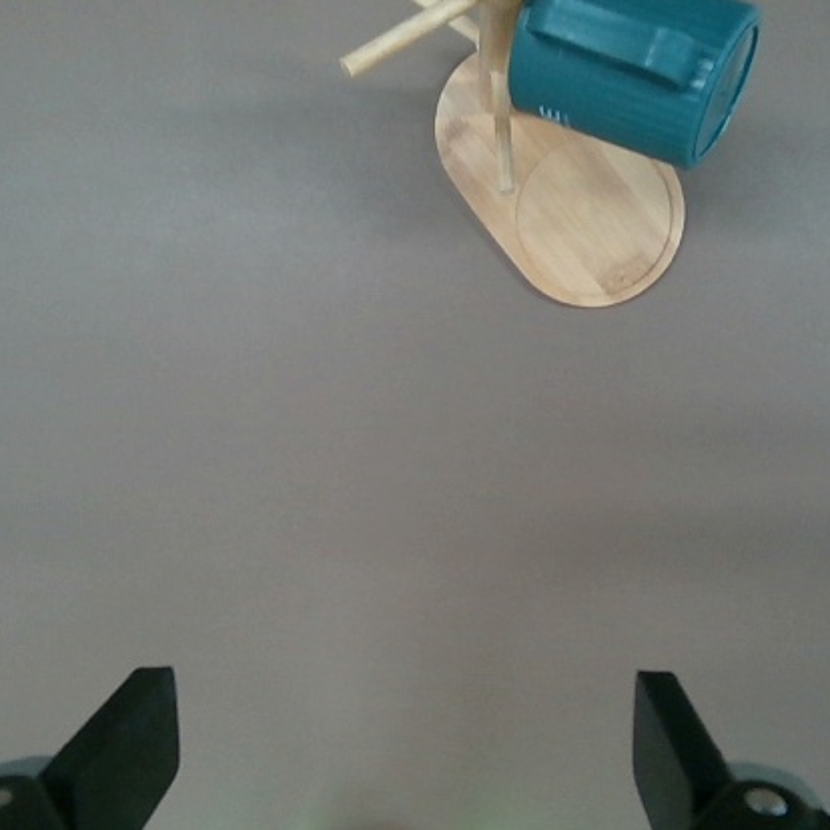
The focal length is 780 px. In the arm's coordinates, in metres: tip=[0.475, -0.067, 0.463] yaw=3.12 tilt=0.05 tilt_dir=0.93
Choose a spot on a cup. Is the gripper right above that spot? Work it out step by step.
Cup: pixel (638, 61)
Spot straight below the gripper: (457, 426)
Error right in the picture ≈ 0.088 m
Error up in the picture ≈ 0.194 m
Picture right, in the arm's axes = (cos(yaw), sin(yaw)) = (cos(3.12), sin(3.12)) = (-1.000, 0.022)
Picture up, in the arm's axes = (-sin(yaw), cos(yaw)) = (-0.022, -1.000)
Move = error right · picture right + error up · picture up = 0.088 · (-1.000, 0.022) + 0.194 · (-0.022, -1.000) = (-0.092, -0.192) m
New position = tip + move = (0.475, -0.067) + (-0.092, -0.192) = (0.383, -0.259) m
Length of the move = √((-0.092)² + (-0.192)²) = 0.213 m
Lined up (within 0.02 m)? 0.213 ≥ 0.02, so no
